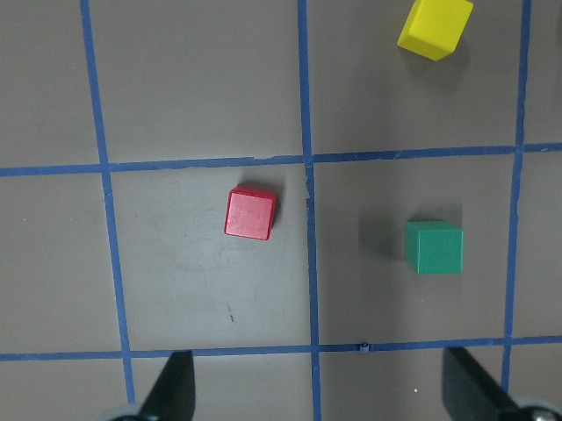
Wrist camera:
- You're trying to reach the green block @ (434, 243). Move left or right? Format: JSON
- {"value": "right"}
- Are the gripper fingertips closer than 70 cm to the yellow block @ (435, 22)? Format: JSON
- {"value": true}
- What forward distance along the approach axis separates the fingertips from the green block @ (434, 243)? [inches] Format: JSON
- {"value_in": 10.8}
